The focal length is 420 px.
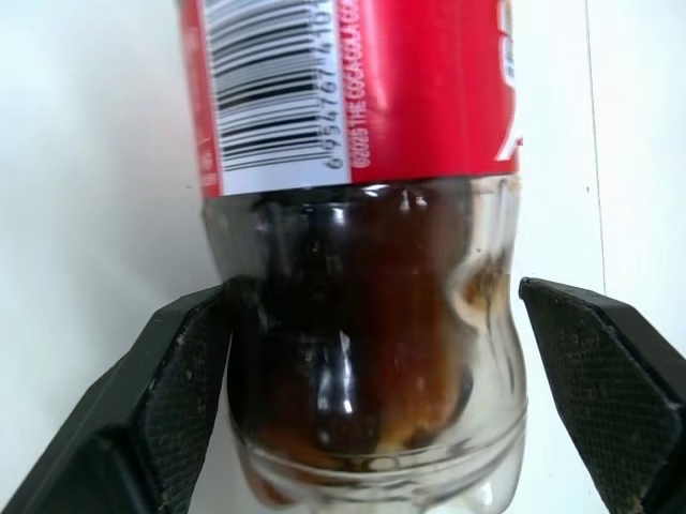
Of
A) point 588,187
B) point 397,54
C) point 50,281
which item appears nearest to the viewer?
point 397,54

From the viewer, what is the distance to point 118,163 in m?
0.091

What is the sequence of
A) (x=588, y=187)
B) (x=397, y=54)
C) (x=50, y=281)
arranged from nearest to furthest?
1. (x=397, y=54)
2. (x=50, y=281)
3. (x=588, y=187)

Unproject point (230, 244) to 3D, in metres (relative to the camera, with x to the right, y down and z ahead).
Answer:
(-0.019, -0.002, 0.074)

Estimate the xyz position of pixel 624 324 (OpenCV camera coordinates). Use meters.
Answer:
(0.047, 0.011, 0.069)

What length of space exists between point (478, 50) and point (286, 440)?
0.076 metres

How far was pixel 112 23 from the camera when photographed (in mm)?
85

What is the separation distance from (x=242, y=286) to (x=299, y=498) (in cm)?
4.3

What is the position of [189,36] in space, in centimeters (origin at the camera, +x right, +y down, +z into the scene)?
(-2.9, -4.4, 8.3)

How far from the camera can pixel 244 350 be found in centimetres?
8.0

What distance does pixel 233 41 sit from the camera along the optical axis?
0.218 feet

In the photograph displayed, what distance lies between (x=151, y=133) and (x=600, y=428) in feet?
0.343

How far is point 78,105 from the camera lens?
0.283 ft

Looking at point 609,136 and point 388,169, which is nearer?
point 388,169

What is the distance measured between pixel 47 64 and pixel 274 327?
0.070m

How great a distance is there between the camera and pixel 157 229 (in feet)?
0.314

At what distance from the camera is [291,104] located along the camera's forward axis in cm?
6.5

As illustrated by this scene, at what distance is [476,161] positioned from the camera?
75mm

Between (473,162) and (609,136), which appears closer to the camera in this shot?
(473,162)

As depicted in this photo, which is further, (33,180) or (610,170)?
(610,170)

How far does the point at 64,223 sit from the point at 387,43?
0.074 m

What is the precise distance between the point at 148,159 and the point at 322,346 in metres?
0.058

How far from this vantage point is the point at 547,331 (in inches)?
3.54
